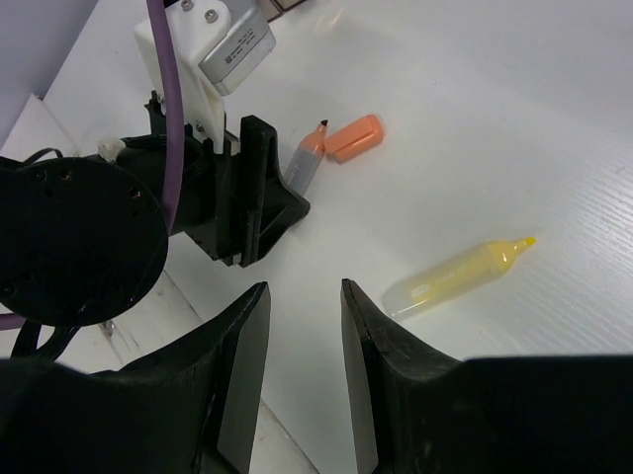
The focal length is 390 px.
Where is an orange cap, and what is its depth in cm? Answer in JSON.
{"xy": [361, 135], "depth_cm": 29.9}
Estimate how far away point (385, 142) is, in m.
0.302
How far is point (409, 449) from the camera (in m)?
0.052
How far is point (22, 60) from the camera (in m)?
0.559
